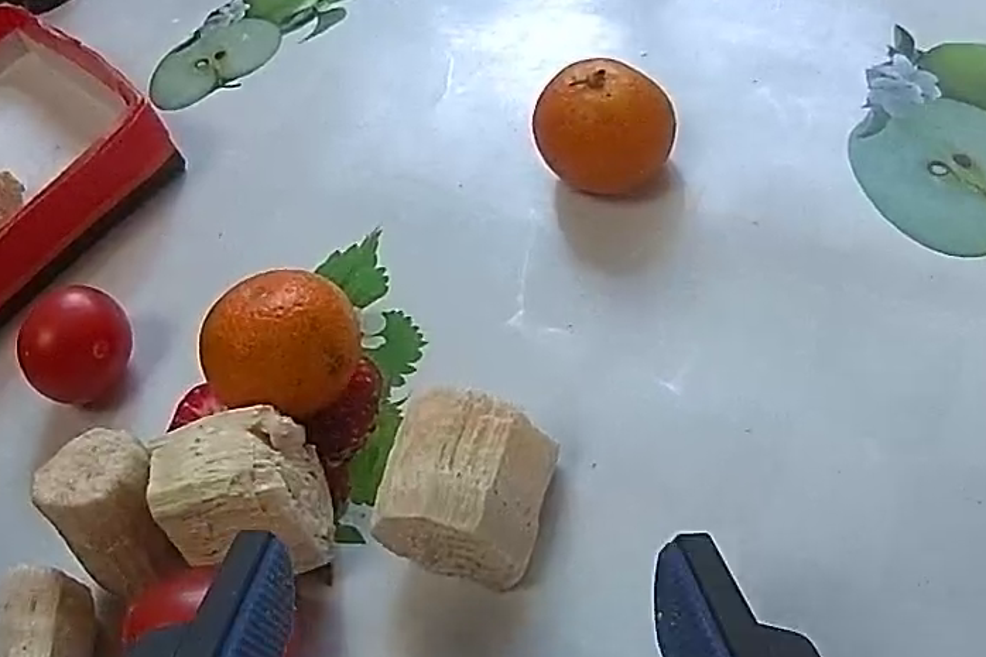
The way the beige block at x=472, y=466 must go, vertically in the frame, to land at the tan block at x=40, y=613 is down.
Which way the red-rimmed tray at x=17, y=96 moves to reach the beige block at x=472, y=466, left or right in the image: right.
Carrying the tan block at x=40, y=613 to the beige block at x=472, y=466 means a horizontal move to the right in the frame.
